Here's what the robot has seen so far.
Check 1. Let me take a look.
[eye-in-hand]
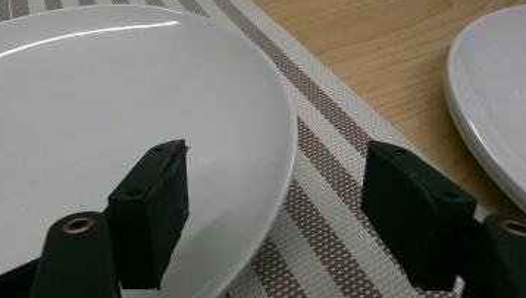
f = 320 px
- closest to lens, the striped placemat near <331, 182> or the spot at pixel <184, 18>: the striped placemat near <331, 182>
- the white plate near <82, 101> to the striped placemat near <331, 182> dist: 13 centimeters
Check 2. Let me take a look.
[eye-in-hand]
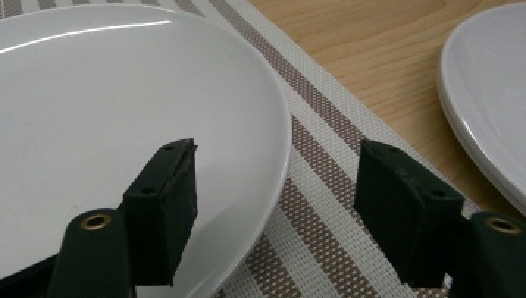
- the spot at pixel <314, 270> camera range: 11 centimeters
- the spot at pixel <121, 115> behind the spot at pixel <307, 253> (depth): 3 centimeters
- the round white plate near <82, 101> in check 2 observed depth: 16 centimeters
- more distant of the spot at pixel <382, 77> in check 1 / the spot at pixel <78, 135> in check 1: the spot at pixel <382, 77> in check 1
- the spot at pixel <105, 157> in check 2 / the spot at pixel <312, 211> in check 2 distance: 9 centimeters
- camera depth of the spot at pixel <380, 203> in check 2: 9 centimeters
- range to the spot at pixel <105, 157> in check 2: 13 centimeters
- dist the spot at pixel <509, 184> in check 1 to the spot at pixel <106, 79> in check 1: 19 centimeters
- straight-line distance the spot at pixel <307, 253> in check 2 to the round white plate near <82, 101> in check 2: 13 centimeters
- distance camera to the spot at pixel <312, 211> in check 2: 13 centimeters
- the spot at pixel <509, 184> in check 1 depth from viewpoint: 12 centimeters
